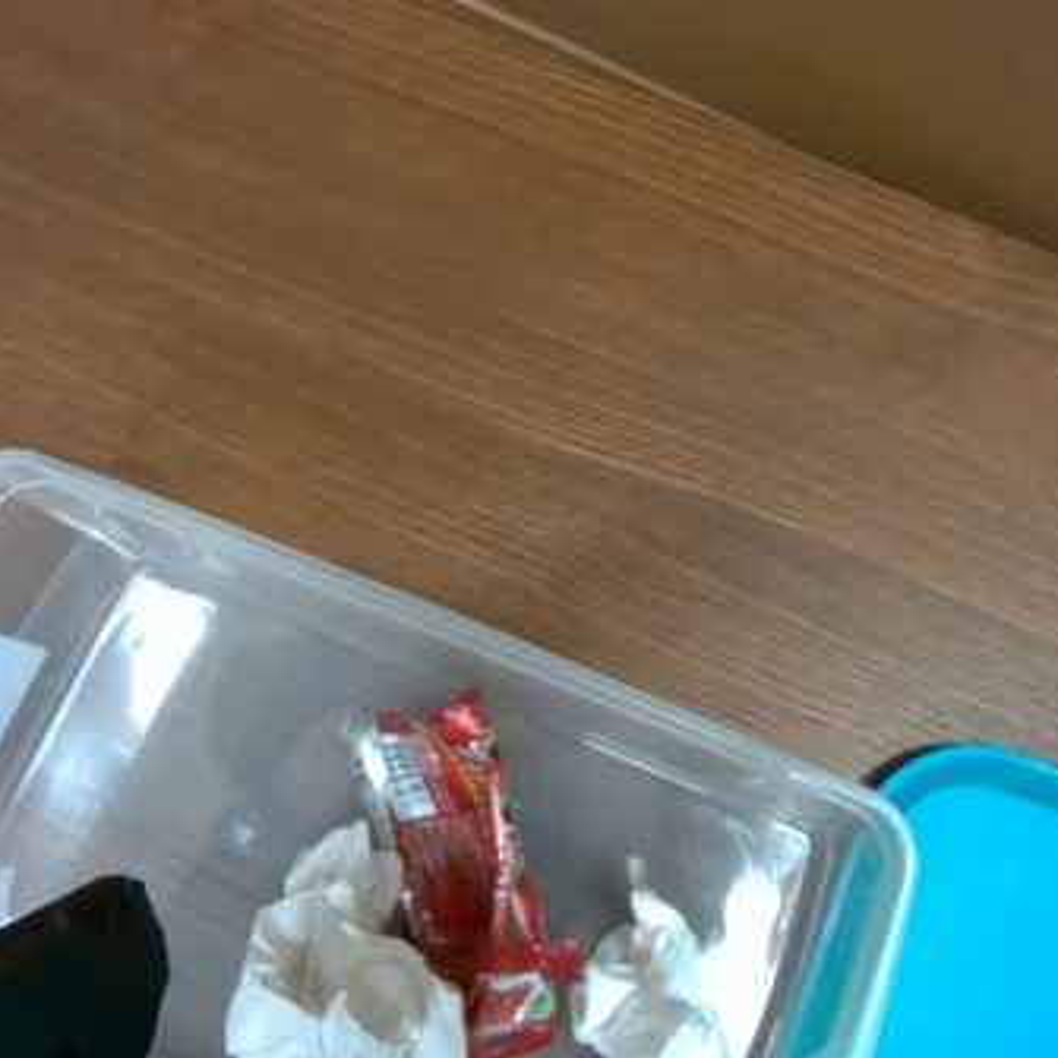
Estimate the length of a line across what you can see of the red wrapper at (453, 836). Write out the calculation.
Physical span ≈ 12.0 cm
Edges: (406, 717), (537, 1046)
Span in the image = √((537 − 406)² + (1046 − 717)²) = 354 px
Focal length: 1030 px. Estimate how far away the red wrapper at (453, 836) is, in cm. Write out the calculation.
Distance = focal length × physical span / span in the image = 1030 × 12.0 / 354 = 34.9 cm
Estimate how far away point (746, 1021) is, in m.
0.370
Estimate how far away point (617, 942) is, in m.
0.340
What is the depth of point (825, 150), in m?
0.469
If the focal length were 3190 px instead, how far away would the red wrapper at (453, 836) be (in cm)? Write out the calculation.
Distance = focal length × physical span / span in the image = 3190 × 12.0 / 354 = 108.1 cm
